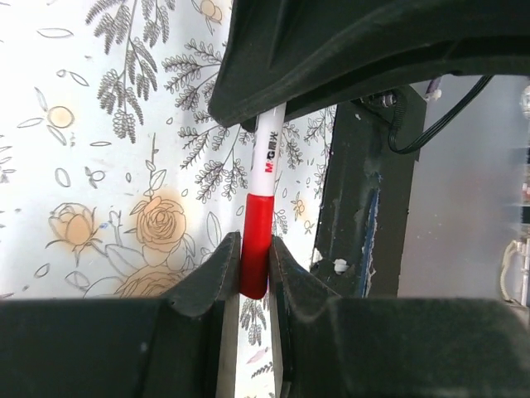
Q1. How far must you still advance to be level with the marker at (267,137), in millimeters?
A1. Approx. 13 mm.

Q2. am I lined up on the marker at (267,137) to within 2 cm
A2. Nope.

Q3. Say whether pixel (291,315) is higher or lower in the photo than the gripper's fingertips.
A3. Lower.

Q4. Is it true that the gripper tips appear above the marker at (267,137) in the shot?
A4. Nope.

